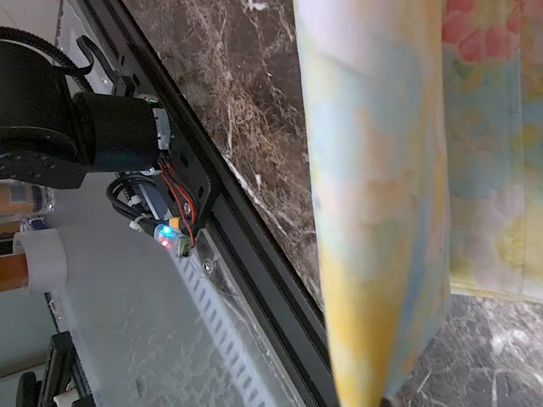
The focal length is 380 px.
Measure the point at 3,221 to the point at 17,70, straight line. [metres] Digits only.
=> 0.455
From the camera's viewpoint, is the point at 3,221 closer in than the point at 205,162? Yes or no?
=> no
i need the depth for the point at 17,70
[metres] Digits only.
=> 0.302
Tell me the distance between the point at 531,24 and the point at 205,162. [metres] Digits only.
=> 0.259
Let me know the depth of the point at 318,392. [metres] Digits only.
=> 0.265
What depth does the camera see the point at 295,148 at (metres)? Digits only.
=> 0.262
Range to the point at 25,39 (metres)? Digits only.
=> 0.321
